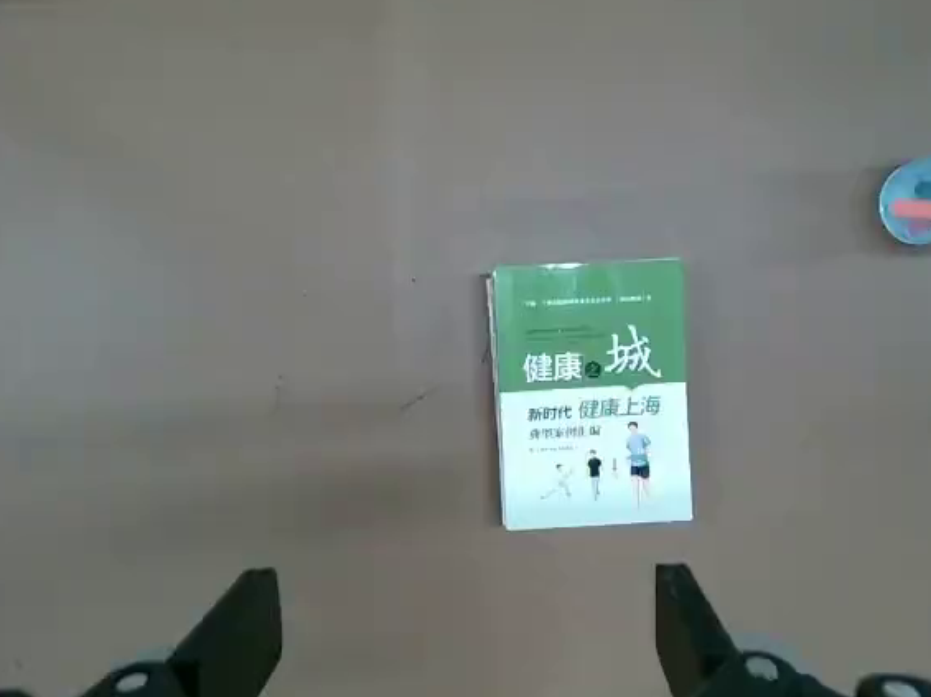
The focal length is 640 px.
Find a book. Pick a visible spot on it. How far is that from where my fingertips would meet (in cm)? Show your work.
Where the fingertips would meet: pixel (473, 569), depth ≈ 15.6 cm
Book: pixel (589, 335), depth ≈ 57.4 cm
Forward = object depth − fingertip depth = 57.4 − 15.6 = 41.8 cm
Right of the fingertips ≈ 8.1 cm
Down from the fingertips ≈ -6.4 cm
Total distance = √(forward² + right² + down²) = √(41.8² + 8.1² + (-6.4)²) = 43.1 cm
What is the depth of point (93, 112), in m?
0.585
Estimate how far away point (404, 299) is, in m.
0.608
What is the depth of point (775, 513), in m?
0.637
